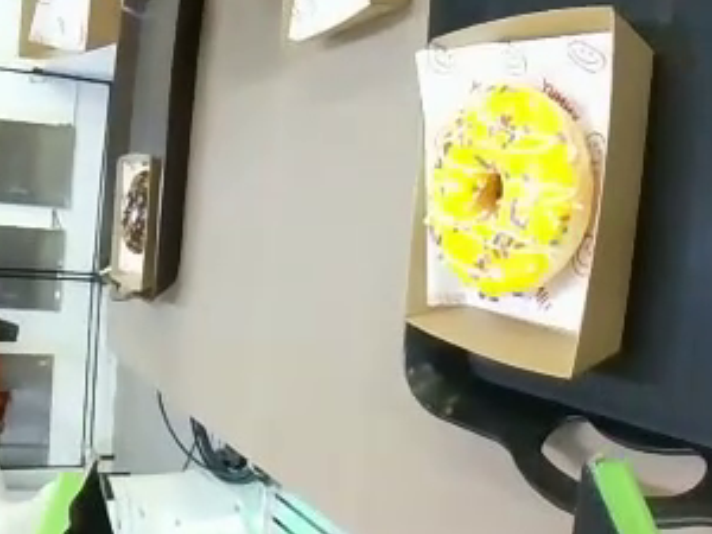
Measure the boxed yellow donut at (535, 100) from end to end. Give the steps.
Physical size: about 15.0 cm
Edges: (522, 367), (536, 14)
Size in the image = sqrt((536 - 522)^2 + (367 - 14)^2) = 353 px
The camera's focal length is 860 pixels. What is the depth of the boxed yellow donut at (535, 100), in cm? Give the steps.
Distance = focal length * physical size / size in the image = 860 * 15.0 / 353 = 36.5 cm
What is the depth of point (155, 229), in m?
0.870
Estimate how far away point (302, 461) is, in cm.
60.5
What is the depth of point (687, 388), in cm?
30.8
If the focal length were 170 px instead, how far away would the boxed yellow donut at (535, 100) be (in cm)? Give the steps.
Distance = focal length * physical size / size in the image = 170 * 15.0 / 353 = 7.2 cm
